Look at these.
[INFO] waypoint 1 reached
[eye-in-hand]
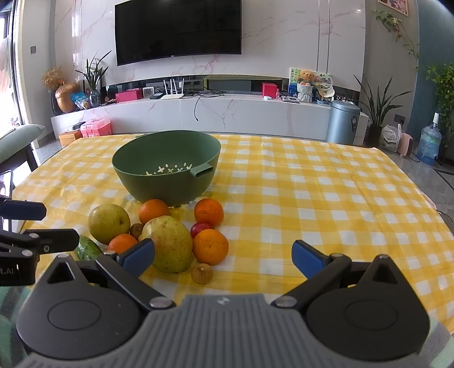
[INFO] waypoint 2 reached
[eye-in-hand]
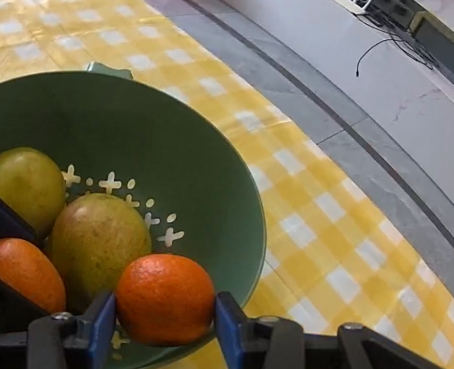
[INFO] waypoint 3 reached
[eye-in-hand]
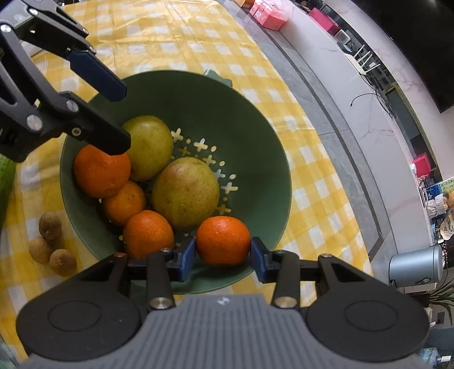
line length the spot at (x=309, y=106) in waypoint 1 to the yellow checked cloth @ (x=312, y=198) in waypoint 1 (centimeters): 149
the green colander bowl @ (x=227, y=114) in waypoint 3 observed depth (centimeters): 22
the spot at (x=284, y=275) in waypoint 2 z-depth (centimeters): 30
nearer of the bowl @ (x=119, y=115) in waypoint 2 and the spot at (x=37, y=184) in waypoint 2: spot at (x=37, y=184) in waypoint 2
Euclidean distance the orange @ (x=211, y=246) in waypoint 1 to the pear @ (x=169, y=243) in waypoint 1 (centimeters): 5
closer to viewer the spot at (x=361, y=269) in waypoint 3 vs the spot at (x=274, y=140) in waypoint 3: spot at (x=274, y=140) in waypoint 3
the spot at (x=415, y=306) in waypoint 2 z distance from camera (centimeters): 34
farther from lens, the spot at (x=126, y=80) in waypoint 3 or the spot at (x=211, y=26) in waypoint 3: spot at (x=211, y=26) in waypoint 3
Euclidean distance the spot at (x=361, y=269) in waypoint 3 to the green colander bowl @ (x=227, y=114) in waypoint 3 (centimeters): 35
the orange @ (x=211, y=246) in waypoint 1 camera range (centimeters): 25
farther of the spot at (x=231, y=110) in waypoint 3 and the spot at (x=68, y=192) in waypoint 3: spot at (x=231, y=110) in waypoint 3
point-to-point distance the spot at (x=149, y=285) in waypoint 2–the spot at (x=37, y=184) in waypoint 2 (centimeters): 11
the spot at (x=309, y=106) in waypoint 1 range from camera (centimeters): 156
